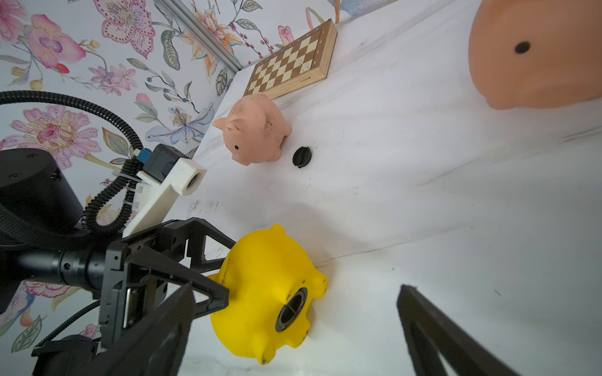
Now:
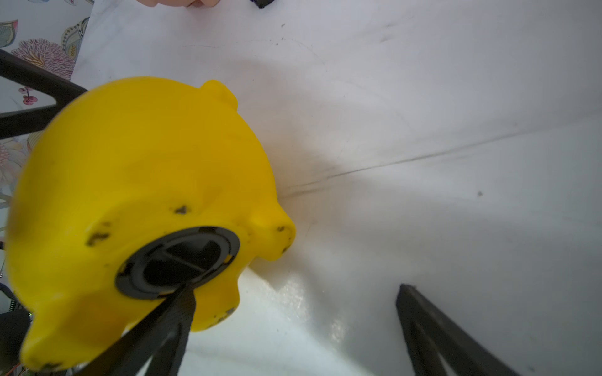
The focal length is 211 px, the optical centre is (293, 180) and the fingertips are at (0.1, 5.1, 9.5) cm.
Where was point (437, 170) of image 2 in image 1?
[377, 257]
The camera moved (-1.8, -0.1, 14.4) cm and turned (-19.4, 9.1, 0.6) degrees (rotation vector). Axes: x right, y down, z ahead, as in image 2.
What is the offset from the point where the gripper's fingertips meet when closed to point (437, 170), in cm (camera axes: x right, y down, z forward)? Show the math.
Same point in image 1: (377, 257)
Lens distortion: small
With the camera's turn undone = (377, 257) rotated by (19.4, -9.1, -0.6) degrees = (337, 180)
Shift in x = 337 - 437 = -100 px
Pixels from centre = 337 - 293 = 44 px
Depth = (focal length × move right - pixels from centre × move ahead) / shift = (211 × (-1.8) - 44 × 14.4) / (-100) = (-379.8 - 633.6) / (-100) = -1013.4 / (-100) = 10.1 cm
Right of the camera = (x - centre x) × depth / focal length = (437 - 293) × 10.1 / 211 = 6.9 cm
Down from the camera = (y - centre y) × depth / focal length = (170 - 180) × 10.1 / 211 = -0.5 cm
Offset = (right, down, depth) - fingertips = (6.9, -0.5, 10.1) - (0.1, 5.1, 9.5) = (6.8, -5.6, 0.6) cm
Would closing now pinch that exact spot? no
